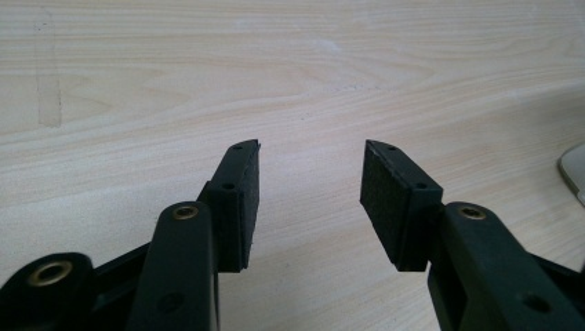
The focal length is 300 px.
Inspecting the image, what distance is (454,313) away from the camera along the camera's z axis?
0.219 ft

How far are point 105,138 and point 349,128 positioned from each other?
142 mm

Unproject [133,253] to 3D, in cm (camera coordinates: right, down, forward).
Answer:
(-3.8, 2.1, 7.1)

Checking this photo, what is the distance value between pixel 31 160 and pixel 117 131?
0.127 ft

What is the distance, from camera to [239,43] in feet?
0.688

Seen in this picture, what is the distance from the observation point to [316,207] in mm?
165

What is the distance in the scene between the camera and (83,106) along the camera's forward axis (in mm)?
159

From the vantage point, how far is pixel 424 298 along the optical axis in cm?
15.6

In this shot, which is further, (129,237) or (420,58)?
(420,58)

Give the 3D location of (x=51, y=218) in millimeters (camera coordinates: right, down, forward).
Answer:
(-106, 23, 131)

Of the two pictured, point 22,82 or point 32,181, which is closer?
point 32,181

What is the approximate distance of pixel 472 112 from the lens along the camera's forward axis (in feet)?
0.787

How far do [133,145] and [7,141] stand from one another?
0.054 metres

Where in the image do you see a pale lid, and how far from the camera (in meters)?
(571, 168), 0.222 meters

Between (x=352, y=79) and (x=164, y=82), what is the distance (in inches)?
5.08

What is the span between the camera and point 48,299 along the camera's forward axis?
52 millimetres

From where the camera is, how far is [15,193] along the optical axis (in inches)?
5.20

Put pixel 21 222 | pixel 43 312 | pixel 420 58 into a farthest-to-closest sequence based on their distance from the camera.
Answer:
pixel 420 58 → pixel 21 222 → pixel 43 312
